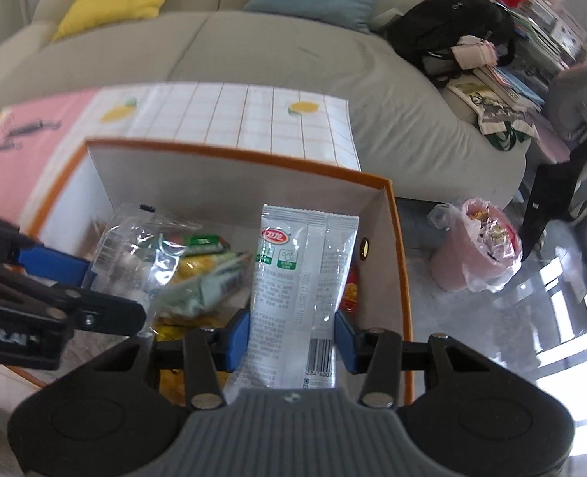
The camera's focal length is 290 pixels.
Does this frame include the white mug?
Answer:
nope
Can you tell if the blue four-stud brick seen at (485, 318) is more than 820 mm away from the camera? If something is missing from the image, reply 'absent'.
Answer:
absent
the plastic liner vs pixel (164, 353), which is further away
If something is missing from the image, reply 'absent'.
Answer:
plastic liner
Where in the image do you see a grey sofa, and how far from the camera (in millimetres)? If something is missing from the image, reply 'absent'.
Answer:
(259, 44), 606 mm
